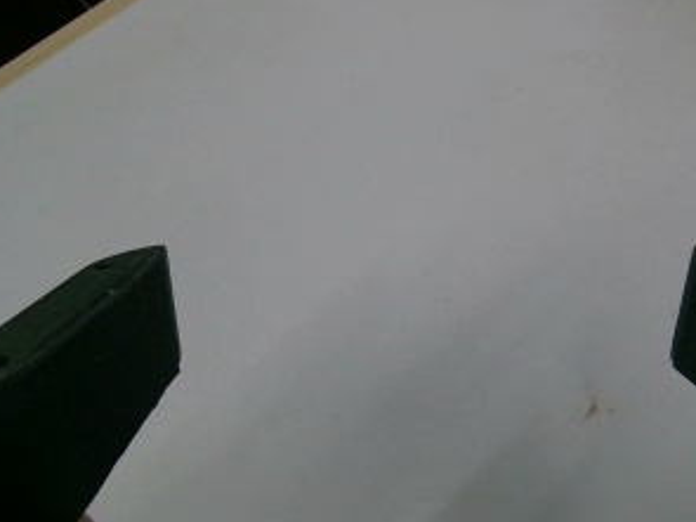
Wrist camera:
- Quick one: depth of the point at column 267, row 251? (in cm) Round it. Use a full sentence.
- The range from the camera to the point at column 267, row 251 is 21cm.
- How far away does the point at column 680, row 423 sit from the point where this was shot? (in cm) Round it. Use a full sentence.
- Relative to the camera, the point at column 680, row 423 sits at a depth of 14cm.
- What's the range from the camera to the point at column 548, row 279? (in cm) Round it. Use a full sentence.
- From where the picture was taken, the point at column 548, row 279 is about 17cm away.
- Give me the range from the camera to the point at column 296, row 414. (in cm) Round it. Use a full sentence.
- The point at column 296, row 414 lies at roughly 17cm from the camera.
